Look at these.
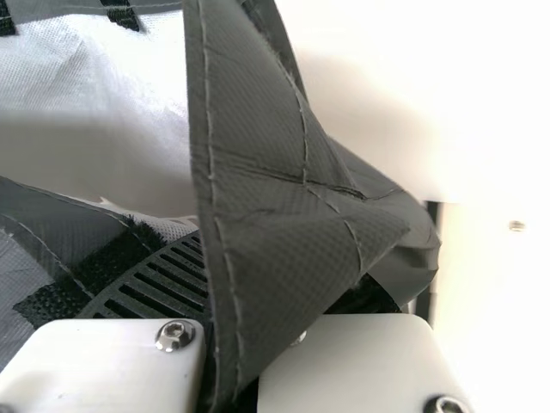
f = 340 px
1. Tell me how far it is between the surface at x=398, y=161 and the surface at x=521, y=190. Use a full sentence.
The straight-line distance between the surface at x=398, y=161 and the surface at x=521, y=190 is 128 mm.
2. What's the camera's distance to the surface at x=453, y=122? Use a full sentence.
The surface at x=453, y=122 sits 306 mm from the camera.
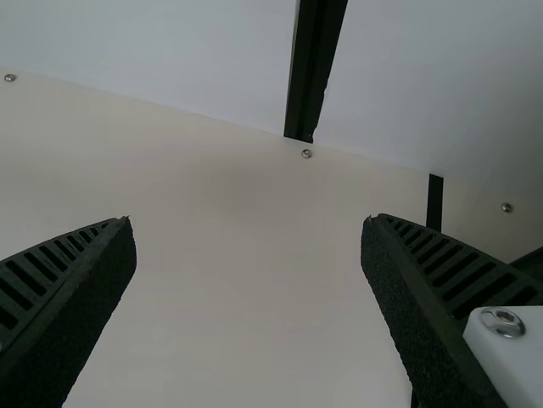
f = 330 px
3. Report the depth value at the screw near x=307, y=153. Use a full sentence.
The camera sees the screw near x=307, y=153 at a depth of 433 mm.
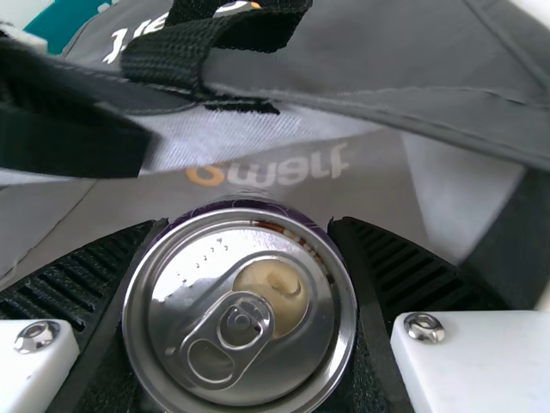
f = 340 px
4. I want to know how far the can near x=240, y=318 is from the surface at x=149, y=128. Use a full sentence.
The can near x=240, y=318 and the surface at x=149, y=128 sit about 101 mm from each other.
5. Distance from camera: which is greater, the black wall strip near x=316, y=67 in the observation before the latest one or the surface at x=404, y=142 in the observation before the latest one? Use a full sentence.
Out of the black wall strip near x=316, y=67 in the observation before the latest one and the surface at x=404, y=142 in the observation before the latest one, the one further from the camera is the surface at x=404, y=142 in the observation before the latest one.
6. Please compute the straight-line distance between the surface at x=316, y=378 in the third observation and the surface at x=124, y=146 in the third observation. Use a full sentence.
The vector from the surface at x=316, y=378 in the third observation to the surface at x=124, y=146 in the third observation has a length of 112 mm.
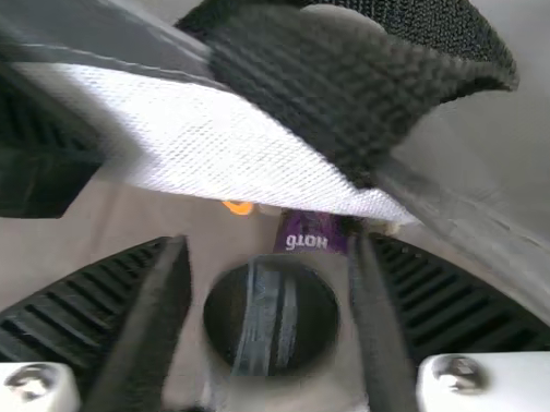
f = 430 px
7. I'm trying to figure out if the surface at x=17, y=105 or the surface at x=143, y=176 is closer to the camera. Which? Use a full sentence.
Of the surface at x=17, y=105 and the surface at x=143, y=176, the lower depth value goes to the surface at x=17, y=105.
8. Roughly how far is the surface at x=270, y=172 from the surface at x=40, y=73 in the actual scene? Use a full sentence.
In the real scene, the surface at x=270, y=172 and the surface at x=40, y=73 are separated by 53 mm, point to point.
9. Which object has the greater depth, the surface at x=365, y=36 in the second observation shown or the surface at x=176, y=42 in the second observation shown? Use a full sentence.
Of the surface at x=365, y=36 in the second observation shown and the surface at x=176, y=42 in the second observation shown, the more remote from the camera is the surface at x=176, y=42 in the second observation shown.
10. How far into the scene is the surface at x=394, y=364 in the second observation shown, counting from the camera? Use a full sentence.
Seen from the camera, the surface at x=394, y=364 in the second observation shown lies at a depth of 324 mm.
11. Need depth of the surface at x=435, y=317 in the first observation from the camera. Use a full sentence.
The picture puts the surface at x=435, y=317 in the first observation at a depth of 353 mm.
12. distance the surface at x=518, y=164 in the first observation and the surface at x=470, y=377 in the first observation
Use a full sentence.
The distance from the surface at x=518, y=164 in the first observation to the surface at x=470, y=377 in the first observation is 209 mm.
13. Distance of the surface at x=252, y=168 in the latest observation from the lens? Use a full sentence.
Relative to the camera, the surface at x=252, y=168 in the latest observation sits at a depth of 105 mm.
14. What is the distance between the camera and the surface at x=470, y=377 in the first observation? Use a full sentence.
Relative to the camera, the surface at x=470, y=377 in the first observation sits at a depth of 319 mm.
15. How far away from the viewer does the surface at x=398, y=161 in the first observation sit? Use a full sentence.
From where the picture was taken, the surface at x=398, y=161 in the first observation is about 373 mm away.
